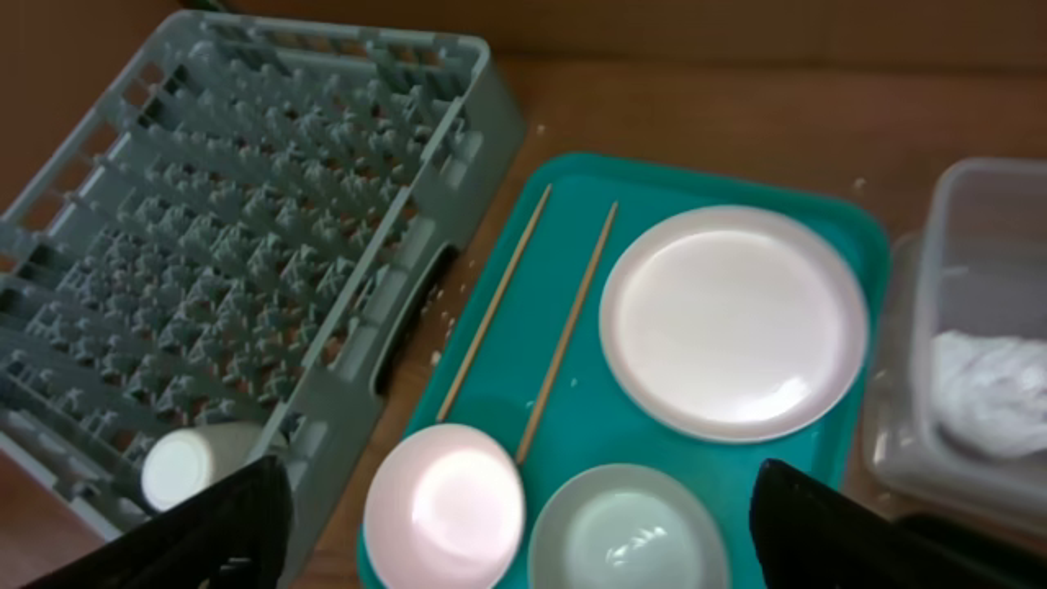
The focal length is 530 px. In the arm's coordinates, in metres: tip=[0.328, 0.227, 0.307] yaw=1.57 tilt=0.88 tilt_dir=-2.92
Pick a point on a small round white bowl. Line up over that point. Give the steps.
Small round white bowl: at (627, 534)
Spot straight below the gripper: (639, 521)
Gap right in the image ≈ -0.009 m
Gap up in the image ≈ -0.008 m
Image right, in the arm's axes = (cos(yaw), sin(yaw)) = (cos(1.57), sin(1.57)) = (0.001, 1.000)
Image up, in the arm's axes = (-sin(yaw), cos(yaw)) = (-1.000, 0.001)
Move = gap right × image right + gap up × image up = -0.009 × (0.001, 1.000) + (-0.008) × (-1.000, 0.001) = (0.008, -0.009) m
Goal = tip + move = (0.328, 0.227) + (0.008, -0.009) = (0.336, 0.218) m
Length of the move = √(0.008² + (-0.009)²) = 0.012 m
Lined up before the move (within 0.02 m)? 0.012 < 0.02, so yes
